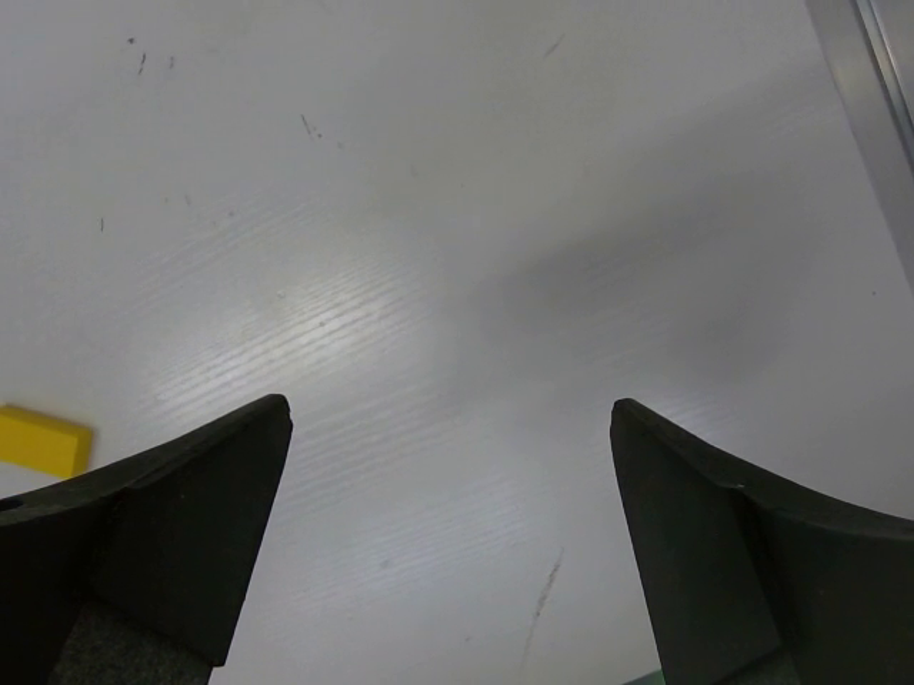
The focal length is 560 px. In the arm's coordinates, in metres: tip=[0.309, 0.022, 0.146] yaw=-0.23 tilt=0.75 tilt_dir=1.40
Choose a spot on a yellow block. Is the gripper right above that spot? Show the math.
Yellow block: pixel (52, 445)
Going straight down, the gripper lands at: (476, 344)
Gap right in the image ≈ -0.217 m
Gap up in the image ≈ -0.051 m
Image right, in the arm's axes = (cos(yaw), sin(yaw)) = (cos(-0.23), sin(-0.23)) = (0.974, -0.228)
Image up, in the arm's axes = (-sin(yaw), cos(yaw)) = (0.228, 0.974)
Move = gap right * image right + gap up * image up = -0.217 * (0.974, -0.228) + (-0.051) * (0.228, 0.974) = (-0.223, 0.000) m
Target = tip + move = (0.309, 0.022) + (-0.223, 0.000) = (0.086, 0.022) m
Length of the move = sqrt((-0.223)^2 + 0.000^2) = 0.223 m
Lined up (within 0.02 m)? 0.223 >= 0.02, so no
